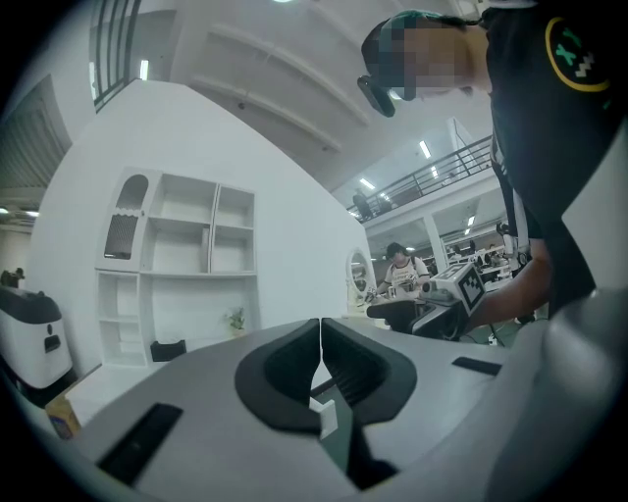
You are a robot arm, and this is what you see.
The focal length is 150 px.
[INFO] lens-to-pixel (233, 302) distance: 1.00 m
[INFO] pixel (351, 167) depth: 4.75 m
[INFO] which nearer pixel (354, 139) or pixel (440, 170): Pixel (440, 170)
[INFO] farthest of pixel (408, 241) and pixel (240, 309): Pixel (408, 241)
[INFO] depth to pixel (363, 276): 2.34 m
